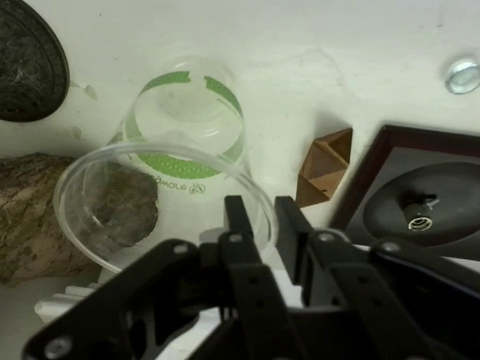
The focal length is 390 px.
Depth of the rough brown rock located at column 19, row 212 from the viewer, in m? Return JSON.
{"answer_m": 0.251}

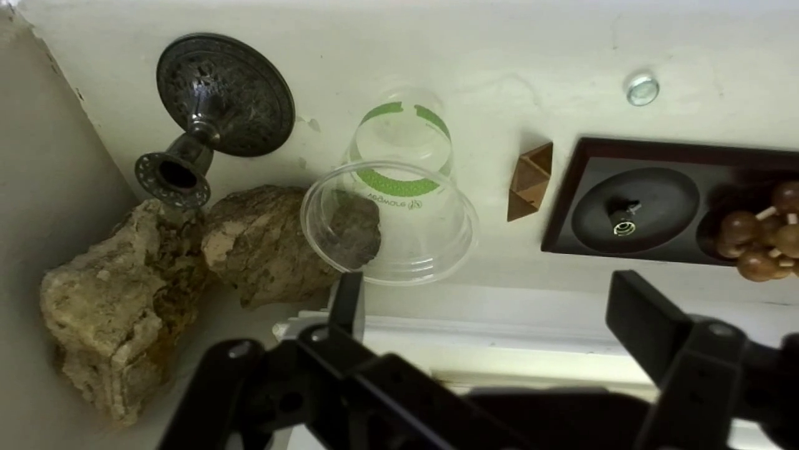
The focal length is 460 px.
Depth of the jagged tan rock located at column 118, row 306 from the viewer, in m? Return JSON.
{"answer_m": 0.311}

